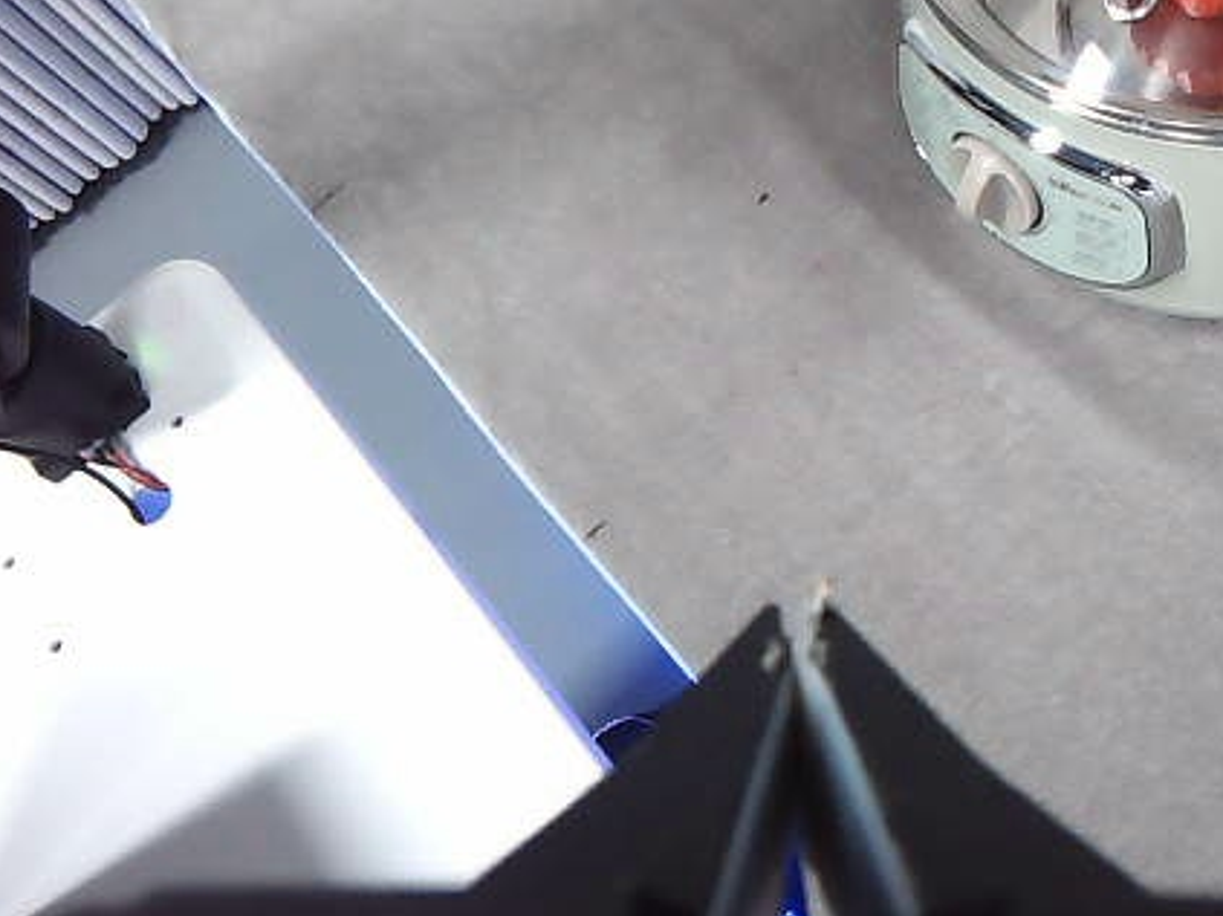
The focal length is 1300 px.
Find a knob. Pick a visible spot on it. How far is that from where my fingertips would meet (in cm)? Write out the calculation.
Where the fingertips would meet: pixel (796, 637), depth ≈ 13.4 cm
Knob: pixel (996, 195), depth ≈ 43.7 cm
Ahead = object depth − fingertip depth = 43.7 − 13.4 = 30.3 cm
Right of the fingertips ≈ 6.6 cm
Down from the fingertips ≈ -9.0 cm
Distance = √(ahead² + right² + down²) = √(30.3² + 6.6² + (-9.0)²) = 32.3 cm
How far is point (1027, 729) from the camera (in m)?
0.451
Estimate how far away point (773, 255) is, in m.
0.546
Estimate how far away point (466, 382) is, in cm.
55.3
